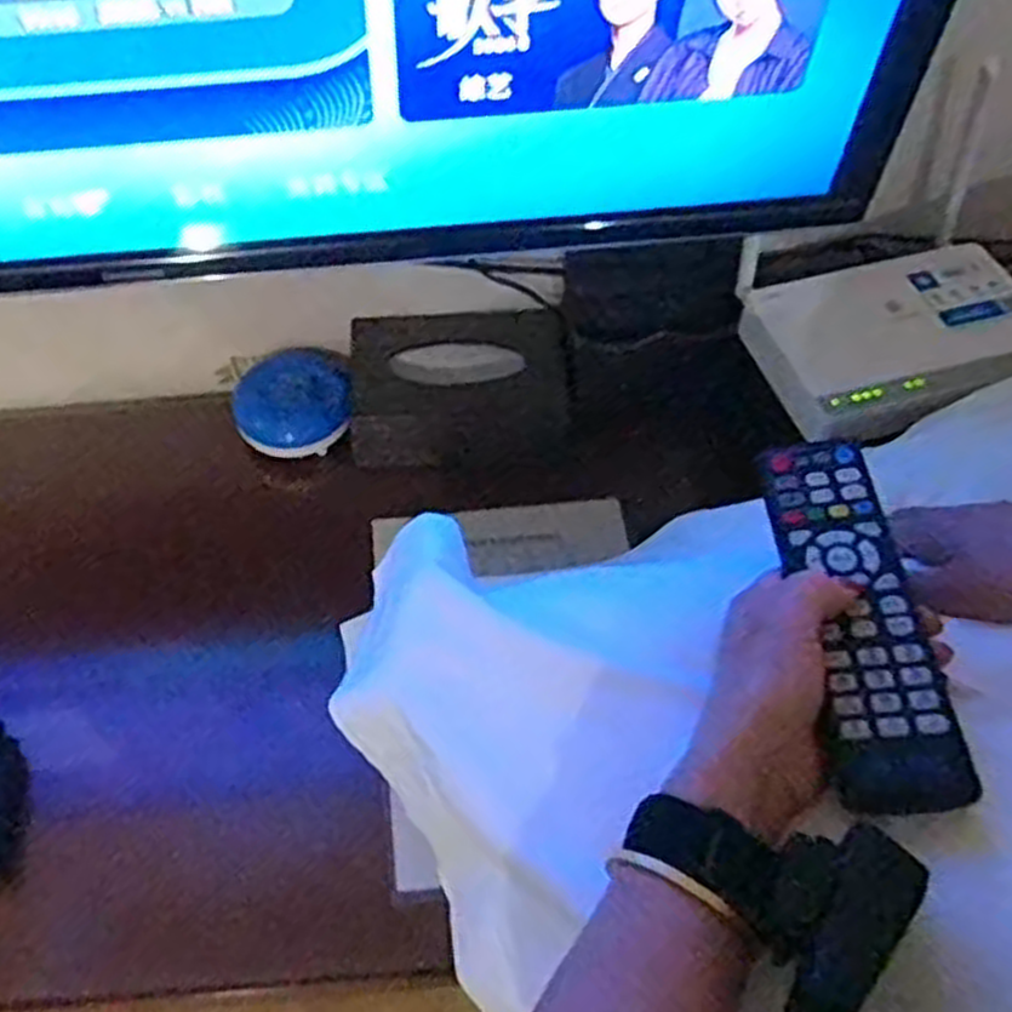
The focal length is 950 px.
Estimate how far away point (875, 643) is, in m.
0.407
